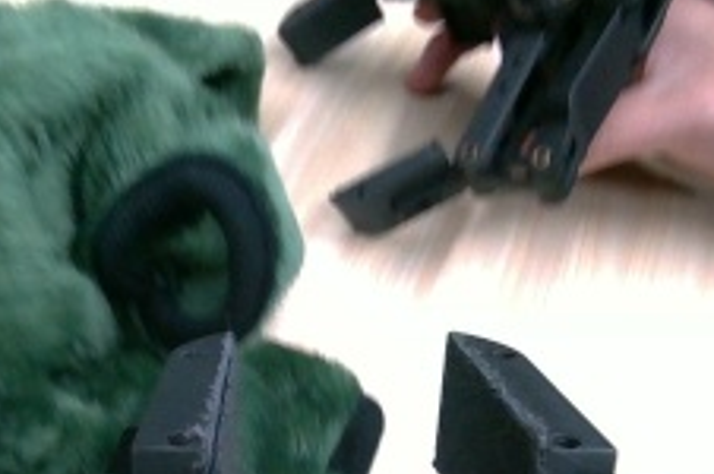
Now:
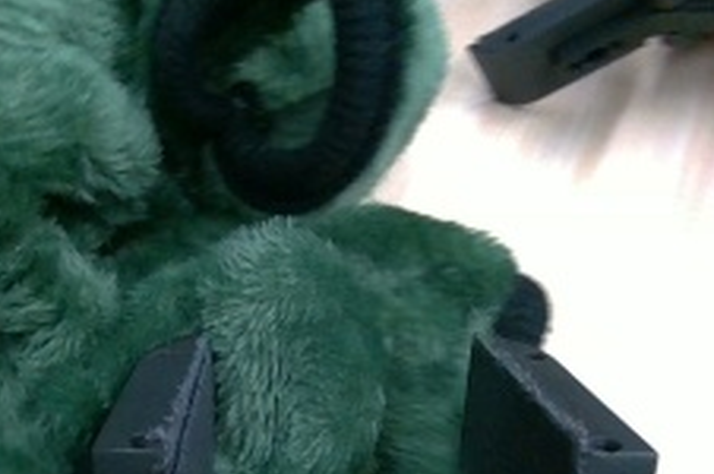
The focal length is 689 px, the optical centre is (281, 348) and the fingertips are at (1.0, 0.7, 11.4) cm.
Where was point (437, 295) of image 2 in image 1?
[304, 409]
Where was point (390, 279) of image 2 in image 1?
[273, 396]
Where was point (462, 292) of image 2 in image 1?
[321, 407]
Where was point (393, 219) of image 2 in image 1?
[273, 354]
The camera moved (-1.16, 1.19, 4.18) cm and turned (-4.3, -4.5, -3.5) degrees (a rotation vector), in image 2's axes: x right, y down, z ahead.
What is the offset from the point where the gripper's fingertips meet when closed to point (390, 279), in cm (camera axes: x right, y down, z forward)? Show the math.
In image 1: (273, 396)
Lens distortion: small
With the camera's turn undone = (273, 396) rotated by (4.3, 4.5, 3.5) degrees = (326, 345)
Parallax in y = 345 - 279 = 66 px
Pixels from centre = 345 - 348 = -3 px
Depth = (focal length × move down - pixels from centre × move ahead) / parallax = (689 × 1.19 - (-3) × 4.18) / 66 = (819.91 - (-12.54)) / 66 = 832.45 / 66 = 12.6 cm
Right of the camera = (x - centre x) × depth / focal length = (390 - 281) × 12.6 / 689 = 2.0 cm
Down from the camera = (y - centre y) × depth / focal length = (279 - 348) × 12.6 / 689 = -1.3 cm
From the fingertips = (right, down, depth) - fingertips = (2.0, -1.3, 12.6) - (1.0, 0.7, 11.4) = (1.0, -2.0, 1.2) cm
Between the fingers? no
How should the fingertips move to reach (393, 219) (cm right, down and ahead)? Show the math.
In image 1: (273, 354)
Lens distortion: small
With the camera's turn undone = (273, 354) rotated by (4.3, 4.5, 3.5) degrees = (328, 303)
Parallax in y = 303 - 219 = 84 px
Pixels from centre = 303 - 348 = -45 px
Depth = (focal length × move down - pixels from centre × move ahead) / parallax = (689 × 1.19 - (-45) × 4.18) / 84 = (819.91 - (-188.1)) / 84 = 1008.01 / 84 = 12.0 cm
Right of the camera = (x - centre x) × depth / focal length = (393 - 281) × 12.0 / 689 = 2.0 cm
Down from the camera = (y - centre y) × depth / focal length = (219 - 348) × 12.0 / 689 = -2.2 cm
From the fingertips = (right, down, depth) - fingertips = (2.0, -2.2, 12.0) - (1.0, 0.7, 11.4) = (1.0, -2.9, 0.6) cm
Between the fingers? no
